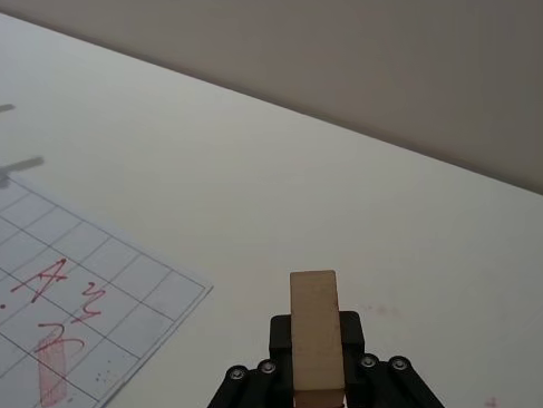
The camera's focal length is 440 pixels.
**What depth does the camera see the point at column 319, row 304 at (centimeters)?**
16.0 cm.

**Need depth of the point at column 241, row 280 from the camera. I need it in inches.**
11.6 in.

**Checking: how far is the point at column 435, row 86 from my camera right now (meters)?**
0.377 m.

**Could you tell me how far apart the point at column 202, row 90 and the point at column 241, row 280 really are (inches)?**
9.1 in.

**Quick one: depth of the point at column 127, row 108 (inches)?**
16.4 in.

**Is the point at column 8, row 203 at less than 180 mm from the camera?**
No.

